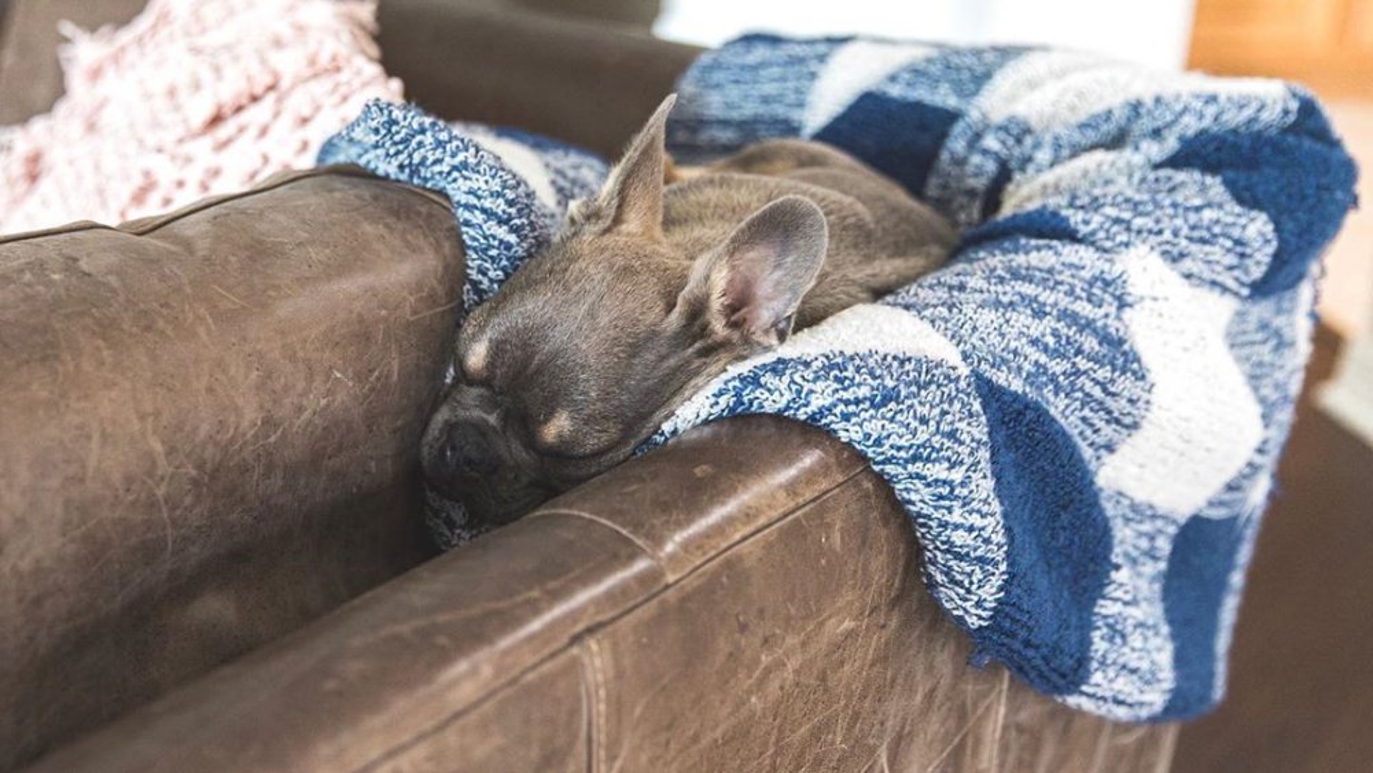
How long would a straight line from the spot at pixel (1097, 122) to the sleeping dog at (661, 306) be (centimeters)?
34.3 cm.
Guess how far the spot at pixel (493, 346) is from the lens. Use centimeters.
99.0 cm.
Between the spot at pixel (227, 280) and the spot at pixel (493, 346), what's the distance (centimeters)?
15.8 cm.
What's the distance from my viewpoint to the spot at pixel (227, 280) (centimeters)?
87.8 cm.
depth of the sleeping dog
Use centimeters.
103.5 cm.
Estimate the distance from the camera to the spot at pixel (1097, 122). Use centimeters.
121.3 cm.
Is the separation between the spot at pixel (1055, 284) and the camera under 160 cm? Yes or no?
Yes.
